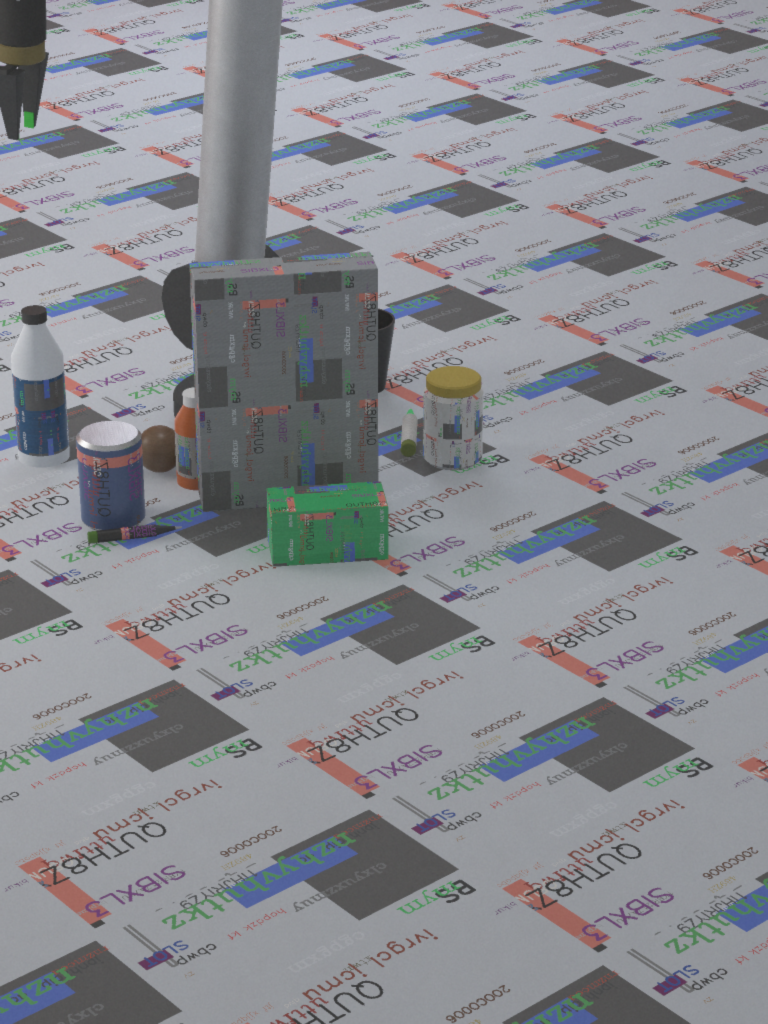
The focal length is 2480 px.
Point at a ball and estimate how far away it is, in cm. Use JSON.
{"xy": [159, 448], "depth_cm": 293.7}
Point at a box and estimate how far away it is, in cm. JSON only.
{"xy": [284, 375], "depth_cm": 281.7}
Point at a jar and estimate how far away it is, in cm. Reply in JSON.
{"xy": [453, 418], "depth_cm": 293.9}
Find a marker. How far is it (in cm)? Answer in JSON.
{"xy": [409, 434], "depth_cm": 302.2}
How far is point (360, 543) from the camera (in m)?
2.761
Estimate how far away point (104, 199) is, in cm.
381.5
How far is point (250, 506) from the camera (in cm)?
288.6
